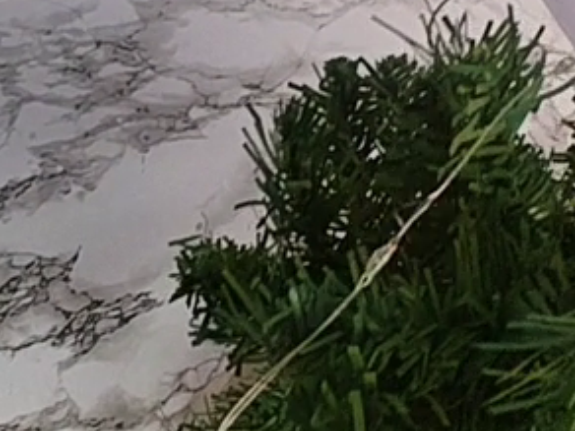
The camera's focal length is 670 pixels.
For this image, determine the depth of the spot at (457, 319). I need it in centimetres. 14.2
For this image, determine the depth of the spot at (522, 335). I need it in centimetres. 13.2
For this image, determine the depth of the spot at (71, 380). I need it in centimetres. 34.4
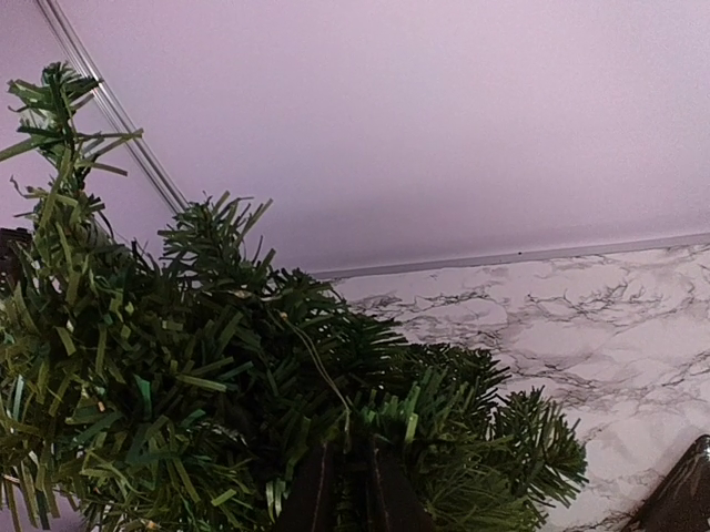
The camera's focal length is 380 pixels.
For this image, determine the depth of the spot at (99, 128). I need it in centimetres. 64.9
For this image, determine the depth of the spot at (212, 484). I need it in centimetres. 8.2
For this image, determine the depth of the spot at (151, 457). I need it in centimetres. 7.0
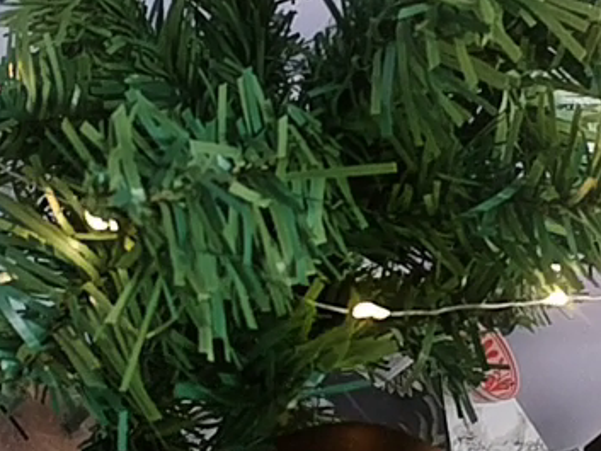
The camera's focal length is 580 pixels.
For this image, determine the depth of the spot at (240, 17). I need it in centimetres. 13.4
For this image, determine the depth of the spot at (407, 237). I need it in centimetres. 12.1
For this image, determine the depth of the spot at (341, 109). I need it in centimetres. 12.3
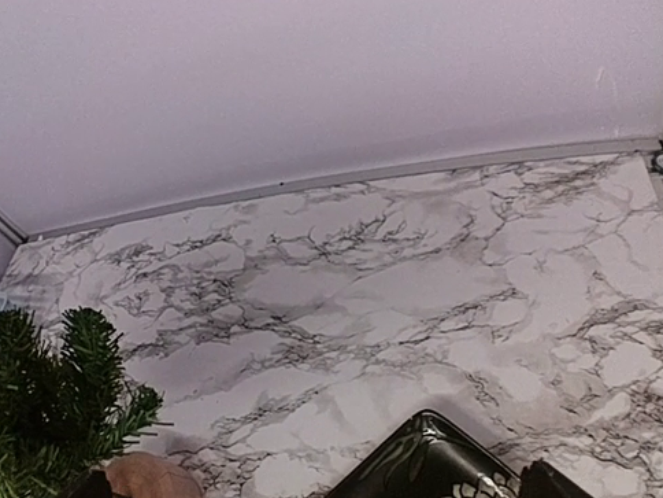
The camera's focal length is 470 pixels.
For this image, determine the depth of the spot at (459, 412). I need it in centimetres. 38.5
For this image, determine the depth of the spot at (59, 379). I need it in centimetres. 29.8
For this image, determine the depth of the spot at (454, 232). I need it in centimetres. 50.3
